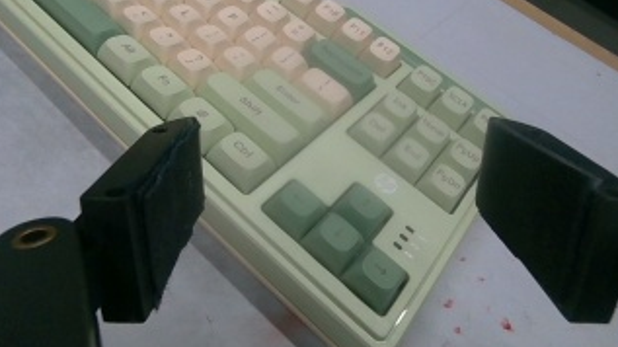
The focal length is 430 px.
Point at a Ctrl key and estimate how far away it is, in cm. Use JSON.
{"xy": [236, 156], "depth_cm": 16.3}
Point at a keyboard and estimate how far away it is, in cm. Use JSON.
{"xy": [162, 16], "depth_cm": 20.9}
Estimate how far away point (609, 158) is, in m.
0.293
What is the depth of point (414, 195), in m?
0.181
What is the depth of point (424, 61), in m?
0.243
